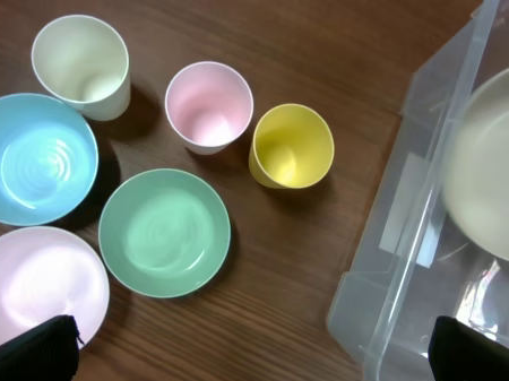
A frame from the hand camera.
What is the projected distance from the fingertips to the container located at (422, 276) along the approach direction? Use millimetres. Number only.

279

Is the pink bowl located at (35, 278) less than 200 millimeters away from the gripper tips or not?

no

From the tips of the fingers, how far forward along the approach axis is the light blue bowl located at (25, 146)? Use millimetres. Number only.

279

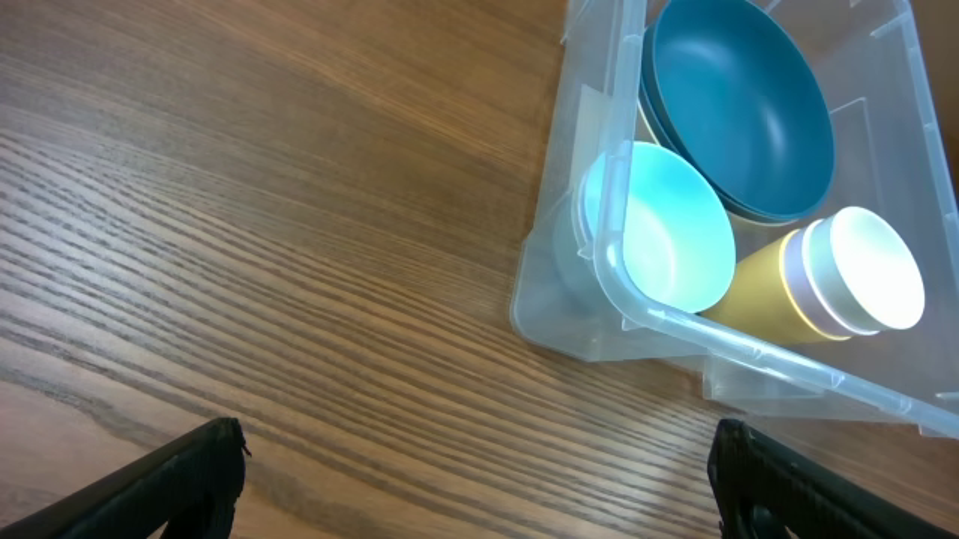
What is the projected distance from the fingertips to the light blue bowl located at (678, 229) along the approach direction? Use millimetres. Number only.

263

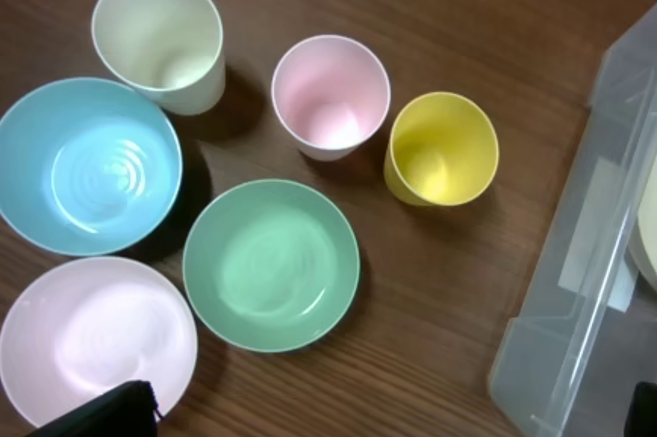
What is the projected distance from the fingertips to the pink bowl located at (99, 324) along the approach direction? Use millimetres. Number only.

217

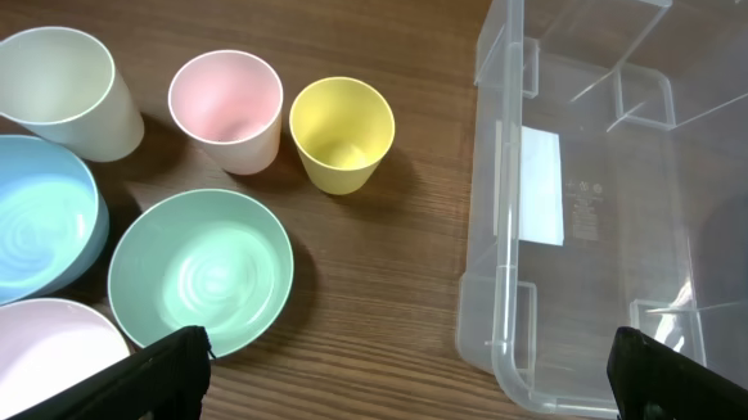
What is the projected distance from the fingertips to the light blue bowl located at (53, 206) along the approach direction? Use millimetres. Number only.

213

